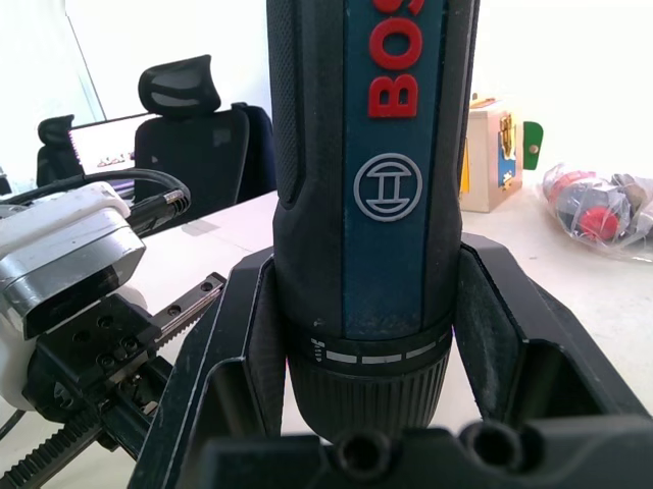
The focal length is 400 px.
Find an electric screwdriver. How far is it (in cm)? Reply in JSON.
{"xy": [370, 75], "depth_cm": 6.3}
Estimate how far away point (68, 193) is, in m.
0.121
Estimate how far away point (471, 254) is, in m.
0.081
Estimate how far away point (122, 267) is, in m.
0.125
